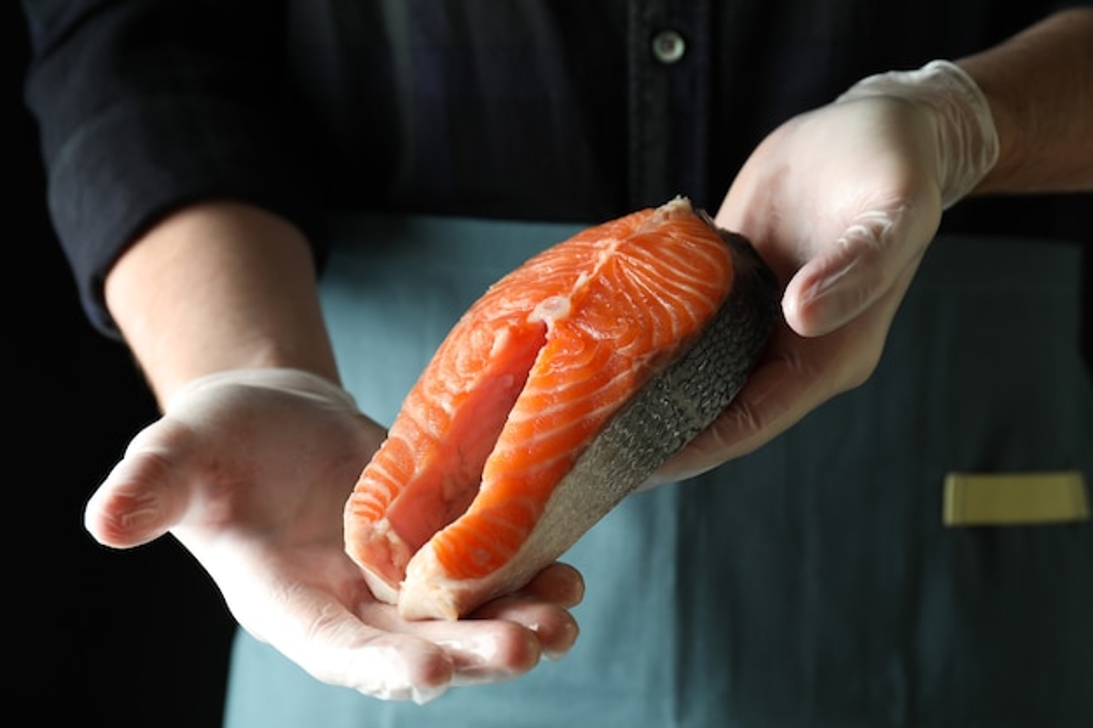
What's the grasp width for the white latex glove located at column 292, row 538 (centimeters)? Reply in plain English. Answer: Close to 8.9cm.
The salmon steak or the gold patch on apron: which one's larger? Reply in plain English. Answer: The salmon steak is larger.
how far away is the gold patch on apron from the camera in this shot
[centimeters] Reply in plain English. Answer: 91.5cm from the camera.
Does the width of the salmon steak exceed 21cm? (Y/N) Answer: N
